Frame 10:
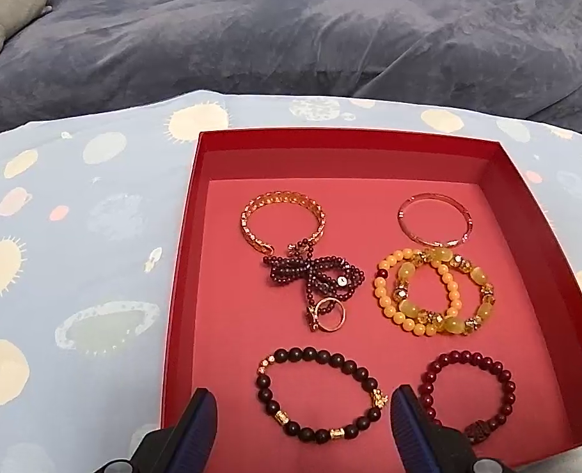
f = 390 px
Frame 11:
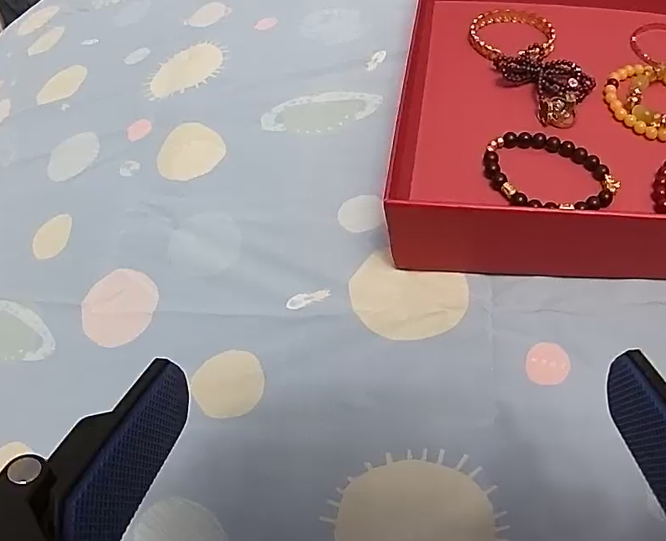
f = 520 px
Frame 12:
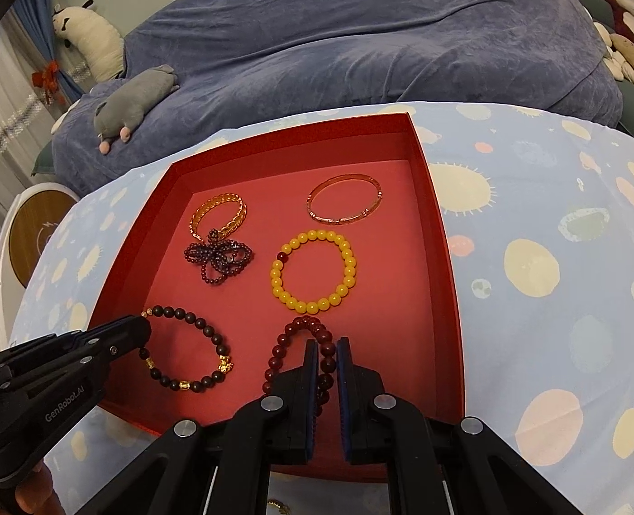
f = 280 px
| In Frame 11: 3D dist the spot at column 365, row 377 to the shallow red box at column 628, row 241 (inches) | 5 |
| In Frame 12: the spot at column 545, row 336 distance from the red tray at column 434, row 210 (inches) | 4 |
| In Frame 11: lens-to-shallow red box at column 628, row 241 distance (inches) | 7 |
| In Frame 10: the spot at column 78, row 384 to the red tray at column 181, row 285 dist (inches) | 4 |
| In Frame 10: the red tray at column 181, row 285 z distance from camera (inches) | 8 |
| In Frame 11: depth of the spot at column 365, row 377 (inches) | 8 |
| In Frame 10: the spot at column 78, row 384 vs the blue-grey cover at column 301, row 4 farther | blue-grey cover at column 301, row 4 |
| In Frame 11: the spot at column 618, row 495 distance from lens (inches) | 7 |
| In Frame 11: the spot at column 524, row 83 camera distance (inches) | 11 |
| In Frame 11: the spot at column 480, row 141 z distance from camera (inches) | 10 |
